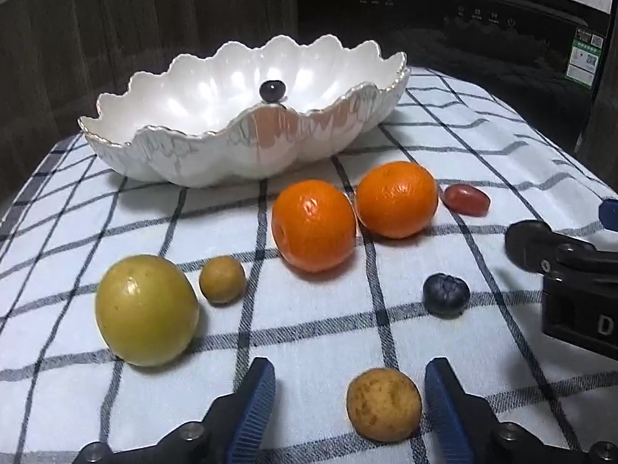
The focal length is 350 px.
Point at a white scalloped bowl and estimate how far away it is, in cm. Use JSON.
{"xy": [195, 158], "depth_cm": 17.6}
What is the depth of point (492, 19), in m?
0.39
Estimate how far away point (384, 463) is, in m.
0.11
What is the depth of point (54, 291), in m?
0.16
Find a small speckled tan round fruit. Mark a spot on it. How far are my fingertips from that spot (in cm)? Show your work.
Where the fingertips would meet: pixel (349, 366), depth ~ 13.1 cm
Small speckled tan round fruit: pixel (383, 404), depth ~ 10.7 cm
Forward = object depth - fingertip depth = 10.7 - 13.1 = -2.4 cm
Right of the fingertips ~ 1.1 cm
Down from the fingertips ~ 0.7 cm
Straight-line distance = sqrt(forward**2 + right**2 + down**2) = sqrt((-2.4)**2 + 1.1**2 + 0.7**2) = 2.7 cm
